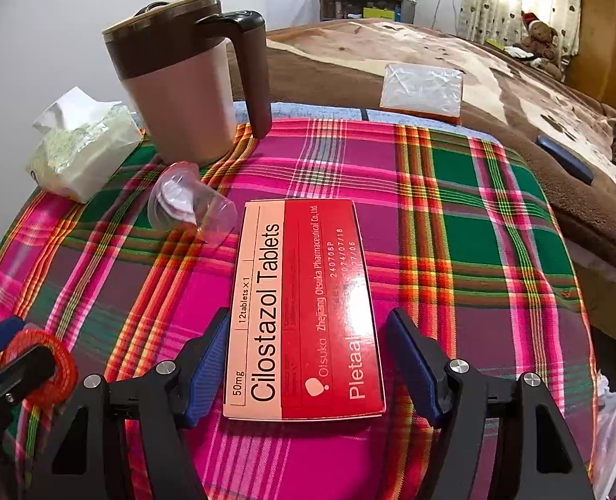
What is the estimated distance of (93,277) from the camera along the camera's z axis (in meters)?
0.138

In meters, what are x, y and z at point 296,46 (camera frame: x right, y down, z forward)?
(-0.029, -0.493, 0.527)

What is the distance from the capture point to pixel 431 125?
221mm

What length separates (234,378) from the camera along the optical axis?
91 millimetres

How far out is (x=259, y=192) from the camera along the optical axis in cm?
17.1

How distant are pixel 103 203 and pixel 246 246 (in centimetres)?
15.5

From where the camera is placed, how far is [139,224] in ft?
0.534

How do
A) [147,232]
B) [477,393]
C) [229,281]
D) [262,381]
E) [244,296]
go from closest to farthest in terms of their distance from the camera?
[477,393], [262,381], [244,296], [229,281], [147,232]

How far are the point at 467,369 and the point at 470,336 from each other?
2.01 inches

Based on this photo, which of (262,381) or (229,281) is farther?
(229,281)

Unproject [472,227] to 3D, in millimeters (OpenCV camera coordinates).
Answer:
(104, -14, 149)

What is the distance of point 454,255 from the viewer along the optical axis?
0.138 metres

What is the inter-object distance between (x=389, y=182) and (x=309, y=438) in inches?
6.16

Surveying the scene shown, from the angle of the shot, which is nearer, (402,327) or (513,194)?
(402,327)

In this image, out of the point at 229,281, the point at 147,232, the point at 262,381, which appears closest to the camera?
the point at 262,381

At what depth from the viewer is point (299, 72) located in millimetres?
429

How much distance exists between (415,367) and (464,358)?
0.046 m

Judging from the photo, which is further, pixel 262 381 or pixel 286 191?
pixel 286 191

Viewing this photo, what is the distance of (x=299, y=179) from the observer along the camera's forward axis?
177 millimetres

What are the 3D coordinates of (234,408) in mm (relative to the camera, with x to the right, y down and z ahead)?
(-27, 58, 85)

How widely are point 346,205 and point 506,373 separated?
12.2 cm

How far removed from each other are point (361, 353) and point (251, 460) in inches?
2.53

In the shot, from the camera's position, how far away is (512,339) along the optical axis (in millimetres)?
105
